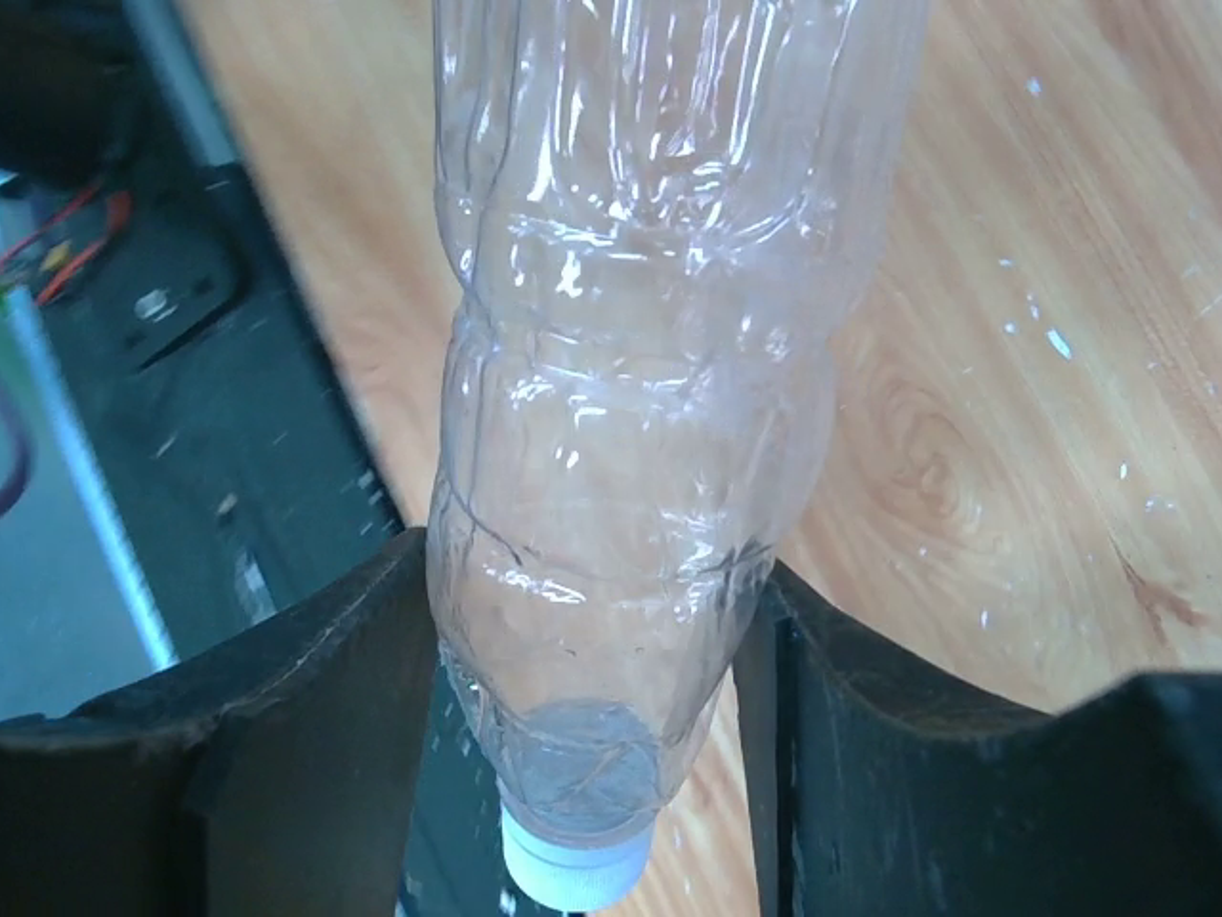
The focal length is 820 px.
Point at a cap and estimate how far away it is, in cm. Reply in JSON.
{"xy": [573, 879], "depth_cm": 14.7}
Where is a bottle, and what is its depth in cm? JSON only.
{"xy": [669, 132], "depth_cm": 9.8}
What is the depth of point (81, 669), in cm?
34.6
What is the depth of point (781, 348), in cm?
10.8
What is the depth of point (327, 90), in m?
0.30
